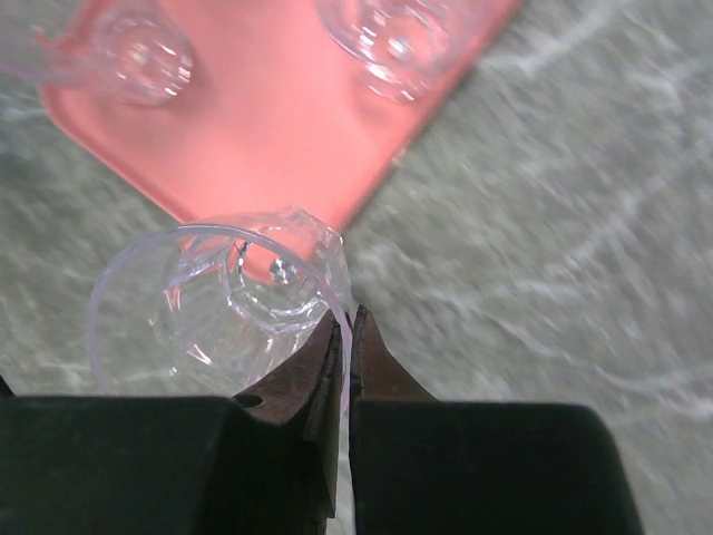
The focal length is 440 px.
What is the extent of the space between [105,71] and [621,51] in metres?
0.340

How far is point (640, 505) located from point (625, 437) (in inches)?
2.10

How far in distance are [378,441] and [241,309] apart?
0.644 feet

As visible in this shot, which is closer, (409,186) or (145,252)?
(145,252)

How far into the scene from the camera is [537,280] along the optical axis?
0.972ft

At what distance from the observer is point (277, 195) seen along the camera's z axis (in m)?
0.296

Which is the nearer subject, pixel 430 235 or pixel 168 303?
pixel 168 303

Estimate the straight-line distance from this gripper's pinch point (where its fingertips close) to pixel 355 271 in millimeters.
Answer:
154

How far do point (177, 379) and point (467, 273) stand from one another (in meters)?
0.189

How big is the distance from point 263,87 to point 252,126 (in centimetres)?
2.6

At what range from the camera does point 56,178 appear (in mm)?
307

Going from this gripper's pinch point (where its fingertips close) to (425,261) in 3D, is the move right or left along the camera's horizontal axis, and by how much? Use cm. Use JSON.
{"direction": "right", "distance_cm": 4.6}

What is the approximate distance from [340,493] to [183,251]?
0.552 ft

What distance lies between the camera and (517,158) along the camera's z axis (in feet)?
0.943

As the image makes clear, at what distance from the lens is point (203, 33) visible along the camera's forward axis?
0.287 m

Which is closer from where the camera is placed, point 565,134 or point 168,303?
point 168,303

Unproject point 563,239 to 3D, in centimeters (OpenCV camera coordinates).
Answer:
(13.3, -1.8, 29.2)

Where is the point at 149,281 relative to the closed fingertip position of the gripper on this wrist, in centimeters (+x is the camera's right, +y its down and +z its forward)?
(-9.7, -1.1, 5.8)

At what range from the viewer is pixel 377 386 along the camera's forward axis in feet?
0.269

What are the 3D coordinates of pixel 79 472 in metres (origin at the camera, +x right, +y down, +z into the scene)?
(-0.020, 0.015, 0.030)

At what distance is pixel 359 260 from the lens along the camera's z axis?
0.989 feet

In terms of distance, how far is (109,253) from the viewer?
31.2 cm

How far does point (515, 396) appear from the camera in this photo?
307 millimetres

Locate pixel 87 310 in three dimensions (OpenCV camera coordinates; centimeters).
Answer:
(-20.3, 3.3, 31.8)

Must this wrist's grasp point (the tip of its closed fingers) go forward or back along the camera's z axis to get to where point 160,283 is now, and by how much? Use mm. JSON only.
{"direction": "forward", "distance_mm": 58}
